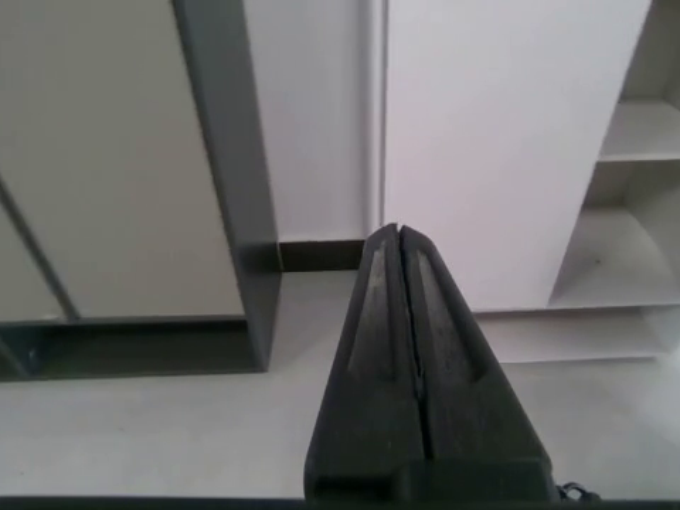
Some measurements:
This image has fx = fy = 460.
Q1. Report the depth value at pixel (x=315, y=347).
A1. 783 millimetres

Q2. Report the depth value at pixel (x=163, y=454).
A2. 647 millimetres

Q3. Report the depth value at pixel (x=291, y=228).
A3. 891 millimetres

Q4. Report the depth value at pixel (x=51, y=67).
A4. 454 millimetres

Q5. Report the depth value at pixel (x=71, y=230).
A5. 569 millimetres

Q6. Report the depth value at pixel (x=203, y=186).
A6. 536 millimetres

